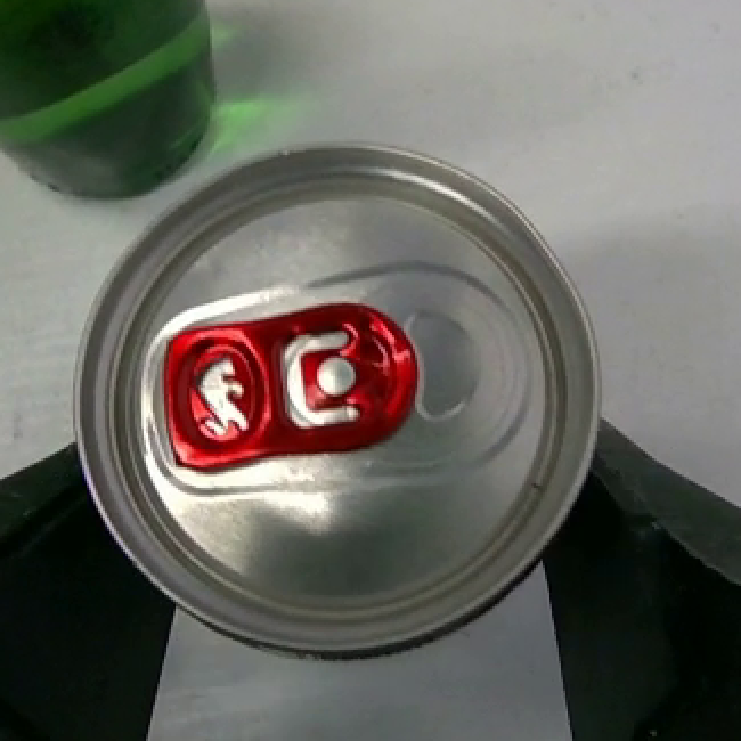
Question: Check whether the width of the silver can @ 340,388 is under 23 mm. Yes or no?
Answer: No.

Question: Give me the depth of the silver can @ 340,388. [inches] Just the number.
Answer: 3.4

